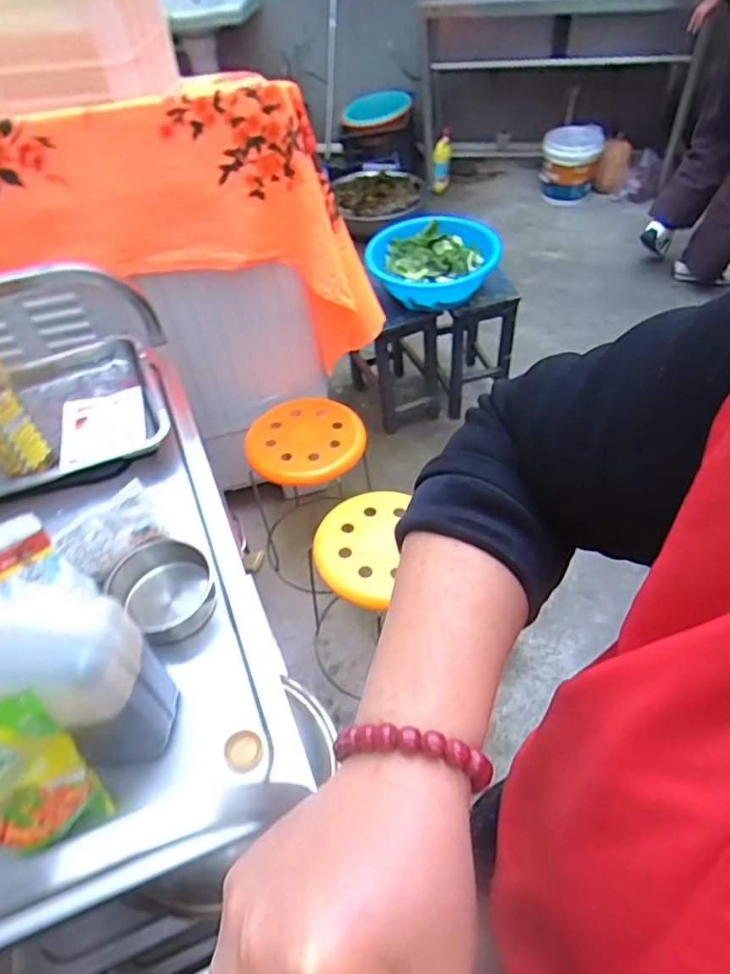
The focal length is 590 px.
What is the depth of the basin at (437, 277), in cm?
155.8
